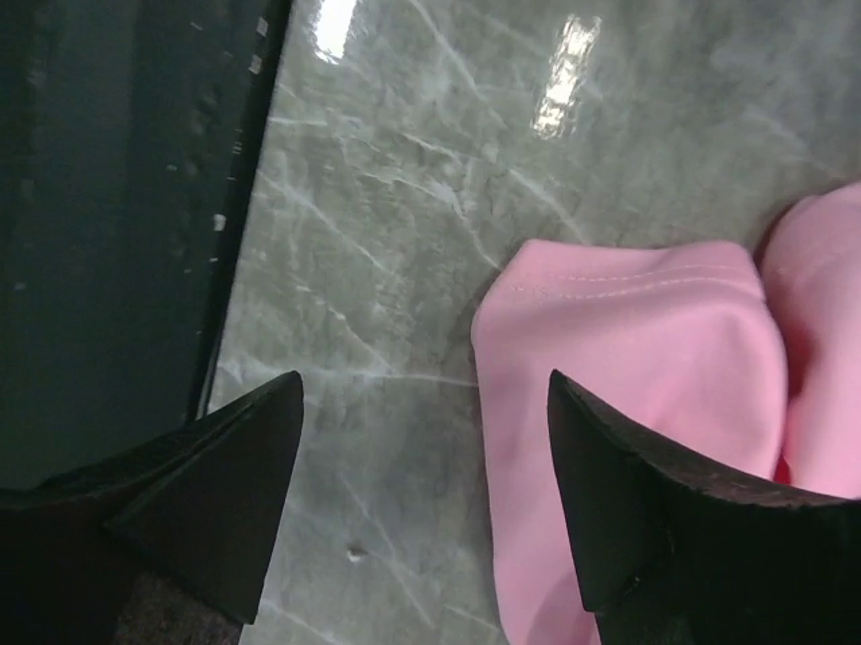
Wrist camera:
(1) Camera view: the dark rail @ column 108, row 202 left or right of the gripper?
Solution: left
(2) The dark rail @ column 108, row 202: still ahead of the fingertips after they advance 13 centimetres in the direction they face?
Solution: no
